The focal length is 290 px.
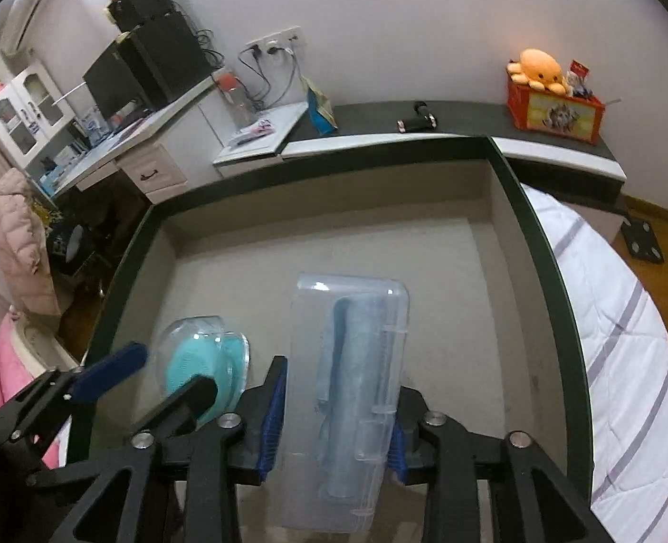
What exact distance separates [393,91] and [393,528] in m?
1.21

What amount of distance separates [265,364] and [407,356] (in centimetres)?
8.3

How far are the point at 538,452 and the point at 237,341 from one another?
0.534 ft

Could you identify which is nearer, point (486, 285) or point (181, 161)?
point (486, 285)

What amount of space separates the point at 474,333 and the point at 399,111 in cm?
100.3

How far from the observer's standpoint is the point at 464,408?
0.401 ft

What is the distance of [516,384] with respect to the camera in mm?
119

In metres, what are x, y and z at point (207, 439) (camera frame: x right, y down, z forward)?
(-0.035, 0.045, 0.065)

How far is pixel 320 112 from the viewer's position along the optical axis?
880 millimetres

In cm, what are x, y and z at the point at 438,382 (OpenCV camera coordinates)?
(5.3, 5.5, 13.4)

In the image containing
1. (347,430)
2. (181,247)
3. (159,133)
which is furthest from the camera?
(159,133)

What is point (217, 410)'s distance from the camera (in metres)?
0.14

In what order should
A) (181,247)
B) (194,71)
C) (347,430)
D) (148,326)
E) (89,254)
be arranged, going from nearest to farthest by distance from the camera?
(347,430), (148,326), (181,247), (194,71), (89,254)

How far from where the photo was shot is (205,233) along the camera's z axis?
0.24 metres

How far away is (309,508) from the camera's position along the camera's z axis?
7.8cm

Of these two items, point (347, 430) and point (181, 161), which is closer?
point (347, 430)

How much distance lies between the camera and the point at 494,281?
156 mm

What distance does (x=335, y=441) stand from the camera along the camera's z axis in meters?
0.08

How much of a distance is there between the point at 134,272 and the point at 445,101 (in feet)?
3.68

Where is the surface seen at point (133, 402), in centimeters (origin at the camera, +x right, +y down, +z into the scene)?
(-15.6, 9.9, 17.2)

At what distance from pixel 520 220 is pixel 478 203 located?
6.1 cm

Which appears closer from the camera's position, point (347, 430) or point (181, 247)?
point (347, 430)

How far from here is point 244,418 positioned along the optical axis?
0.255 feet
